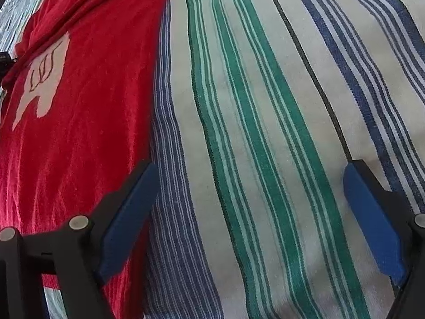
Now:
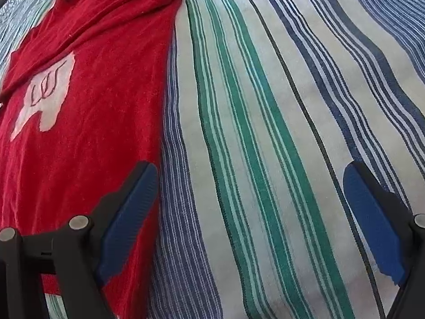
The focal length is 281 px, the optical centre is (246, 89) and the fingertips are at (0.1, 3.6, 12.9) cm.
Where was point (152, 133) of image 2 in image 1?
[142, 112]
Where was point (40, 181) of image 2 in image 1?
[37, 171]
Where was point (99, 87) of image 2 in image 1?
[89, 66]
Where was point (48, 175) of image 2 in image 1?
[44, 164]
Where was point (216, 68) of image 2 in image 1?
[212, 32]
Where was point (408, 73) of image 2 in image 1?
out of view
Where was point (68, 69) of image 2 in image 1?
[63, 50]
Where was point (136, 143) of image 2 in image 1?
[125, 124]
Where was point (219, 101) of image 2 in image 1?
[215, 71]
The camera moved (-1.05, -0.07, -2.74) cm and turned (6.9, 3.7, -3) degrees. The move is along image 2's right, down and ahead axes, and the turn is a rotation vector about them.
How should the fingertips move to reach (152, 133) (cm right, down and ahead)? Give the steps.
In image 1: (142, 112)
Lens distortion: small
Corrected for the turn = (142, 112) rotated by (-6.9, -3.7, 3) degrees = (117, 141)
Parallax in x = 117 - 152 = -35 px
Pixels from centre = 117 - 246 = -129 px
Depth = (focal length * move right - pixels from centre * move ahead) / parallax = (281 * (-1.05) - (-129) * (-2.74)) / (-35) = (-295.05 - 353.46) / (-35) = -648.51 / (-35) = 18.5 cm
Right of the camera ≈ -6.5 cm
Down from the camera ≈ 3.0 cm
From the fingertips = (right, down, depth) - fingertips = (-6.5, 3.0, 18.5) - (0.1, 3.6, 12.9) = (-6.6, -0.6, 5.6) cm
If I closed now, would that point be between the fingertips? no
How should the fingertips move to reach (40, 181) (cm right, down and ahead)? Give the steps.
In image 1: (37, 171)
Lens distortion: too large to triangulate
Depth ≈ 19.3 cm
Right of the camera ≈ -18.7 cm
Down from the camera ≈ 8.3 cm
From the fingertips = (right, down, depth) - fingertips = (-18.7, 8.3, 19.3) - (0.1, 3.6, 12.9) = (-18.8, 4.7, 6.4) cm
If I closed now, would that point be between the fingertips? no
